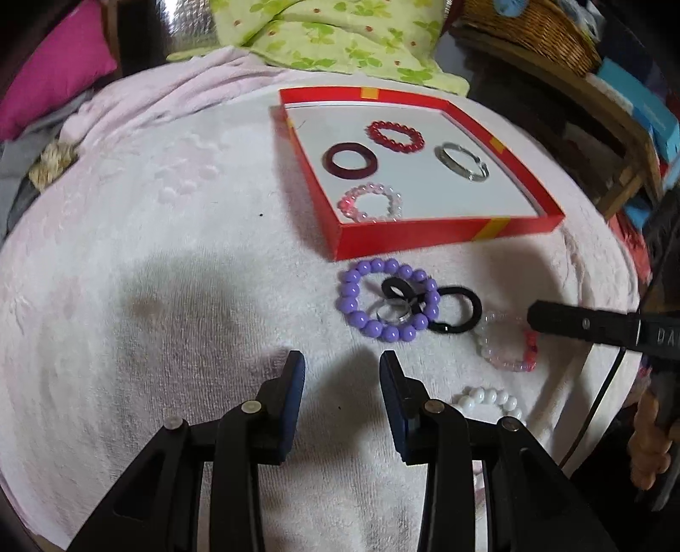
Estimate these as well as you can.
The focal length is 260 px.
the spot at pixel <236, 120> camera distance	257mm
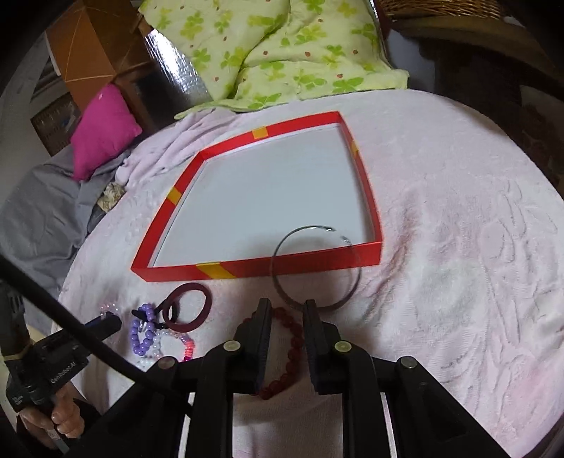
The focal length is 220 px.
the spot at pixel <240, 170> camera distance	304mm
